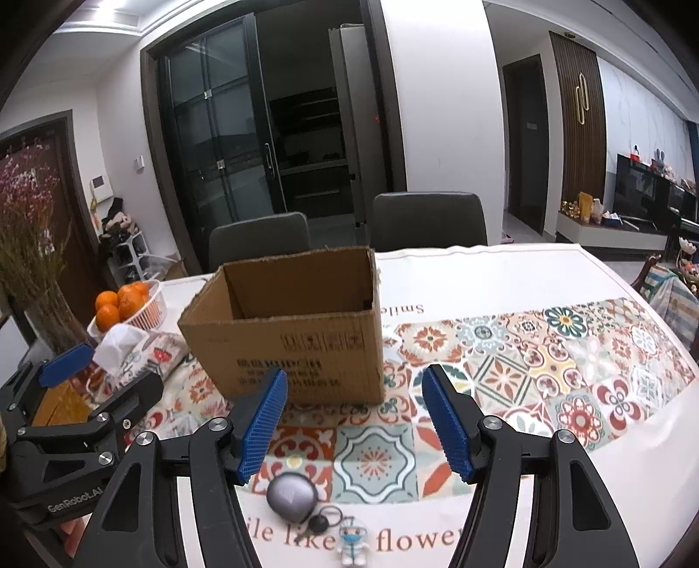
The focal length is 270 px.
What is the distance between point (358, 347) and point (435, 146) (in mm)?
1351

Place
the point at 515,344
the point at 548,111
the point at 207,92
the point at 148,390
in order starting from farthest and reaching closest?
the point at 548,111 → the point at 207,92 → the point at 515,344 → the point at 148,390

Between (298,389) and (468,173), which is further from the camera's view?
(468,173)

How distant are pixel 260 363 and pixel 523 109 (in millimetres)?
3651

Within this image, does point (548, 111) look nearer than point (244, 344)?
No

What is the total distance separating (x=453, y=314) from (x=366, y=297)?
0.169 m

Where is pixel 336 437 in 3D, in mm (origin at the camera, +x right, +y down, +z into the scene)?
(-21, 162, 292)

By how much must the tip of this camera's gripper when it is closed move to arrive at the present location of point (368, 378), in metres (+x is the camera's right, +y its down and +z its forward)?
(0.016, 0.049, 0.159)

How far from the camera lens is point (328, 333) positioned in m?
0.250

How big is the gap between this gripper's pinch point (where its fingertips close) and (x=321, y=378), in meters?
0.175

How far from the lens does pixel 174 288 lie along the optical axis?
71.4 centimetres

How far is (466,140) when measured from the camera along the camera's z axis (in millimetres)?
1169

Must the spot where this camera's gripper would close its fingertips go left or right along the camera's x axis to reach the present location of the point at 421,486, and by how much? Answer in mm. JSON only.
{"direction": "right", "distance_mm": 70}

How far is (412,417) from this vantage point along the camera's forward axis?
0.301m

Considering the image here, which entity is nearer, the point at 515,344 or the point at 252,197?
the point at 515,344

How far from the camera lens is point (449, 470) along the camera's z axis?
235 millimetres

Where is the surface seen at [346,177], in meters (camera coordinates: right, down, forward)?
(-0.087, -1.528, 3.081)

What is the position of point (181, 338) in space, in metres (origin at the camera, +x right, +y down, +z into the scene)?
(-0.325, 0.071, 0.429)

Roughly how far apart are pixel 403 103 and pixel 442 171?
43.0 cm

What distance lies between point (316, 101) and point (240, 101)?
6.531ft

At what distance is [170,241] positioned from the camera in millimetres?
1562

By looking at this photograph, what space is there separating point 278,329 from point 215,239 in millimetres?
700

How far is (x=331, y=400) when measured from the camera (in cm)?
31.9

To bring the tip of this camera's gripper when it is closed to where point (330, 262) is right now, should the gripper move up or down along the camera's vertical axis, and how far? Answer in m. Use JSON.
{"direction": "up", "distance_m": 0.089}

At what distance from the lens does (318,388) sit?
0.305 meters

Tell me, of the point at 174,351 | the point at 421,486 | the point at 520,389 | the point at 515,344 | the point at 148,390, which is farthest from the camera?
the point at 174,351

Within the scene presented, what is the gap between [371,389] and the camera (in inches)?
11.87
